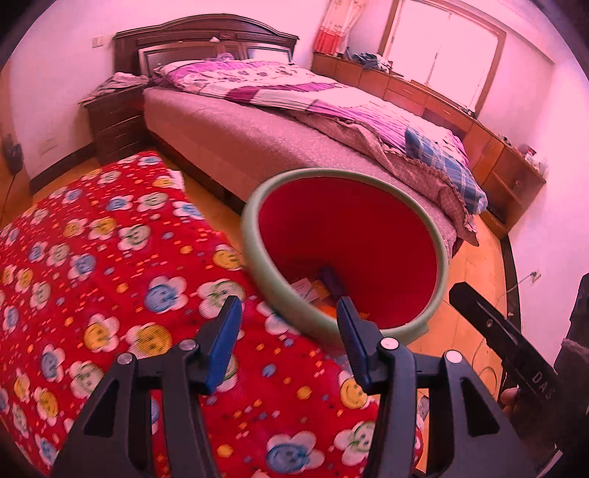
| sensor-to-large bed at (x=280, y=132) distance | 28 inches. |
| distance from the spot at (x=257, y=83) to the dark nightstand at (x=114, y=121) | 38 inches. |
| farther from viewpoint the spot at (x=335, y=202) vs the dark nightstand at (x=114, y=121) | The dark nightstand at (x=114, y=121). |
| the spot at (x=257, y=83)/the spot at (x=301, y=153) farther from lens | The spot at (x=257, y=83). |
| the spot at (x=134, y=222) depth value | 8 inches. |
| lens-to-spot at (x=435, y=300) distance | 8 inches. |
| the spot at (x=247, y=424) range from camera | 4 inches. |
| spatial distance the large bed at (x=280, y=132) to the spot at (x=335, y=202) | 19 inches. |
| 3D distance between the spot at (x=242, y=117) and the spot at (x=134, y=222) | 28 inches. |
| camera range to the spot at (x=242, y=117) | 30 inches. |
